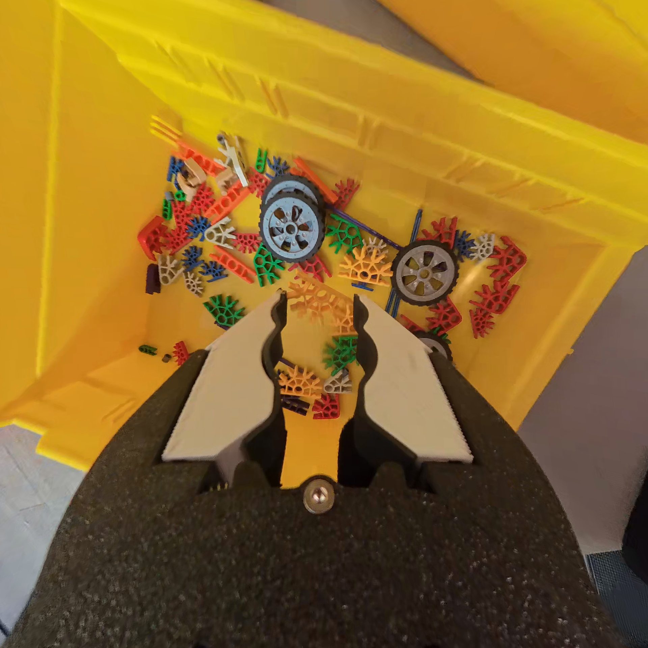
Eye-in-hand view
The camera is separated from the point at x=166, y=357 by 23.1 centimeters.
From the camera's viewpoint, the farther of the point at x=558, y=222 and the point at x=382, y=247 is the point at x=382, y=247.
The camera sees the point at x=153, y=51 at a depth of 12.3 centimeters.
